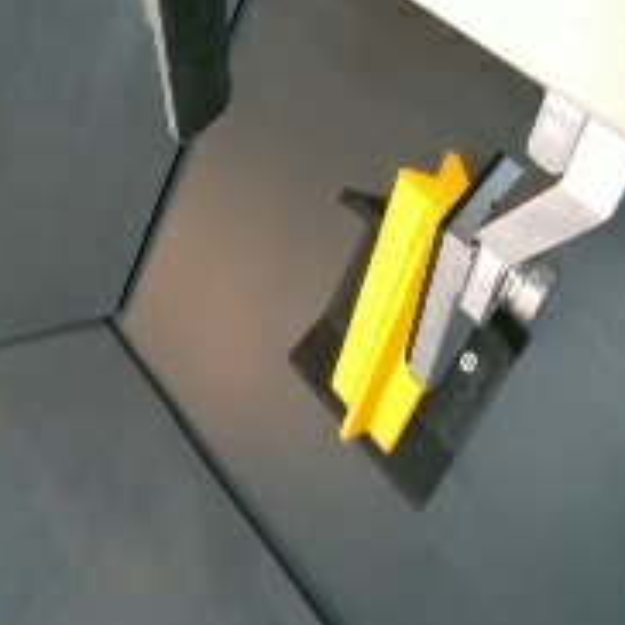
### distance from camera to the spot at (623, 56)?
7.3 cm.

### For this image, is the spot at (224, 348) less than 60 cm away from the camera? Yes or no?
Yes.

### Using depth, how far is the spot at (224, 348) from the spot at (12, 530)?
21.0 cm.

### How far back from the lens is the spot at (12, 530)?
42.6 cm.

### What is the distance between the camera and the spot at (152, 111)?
43.8 cm.

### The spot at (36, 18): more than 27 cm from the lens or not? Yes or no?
Yes.

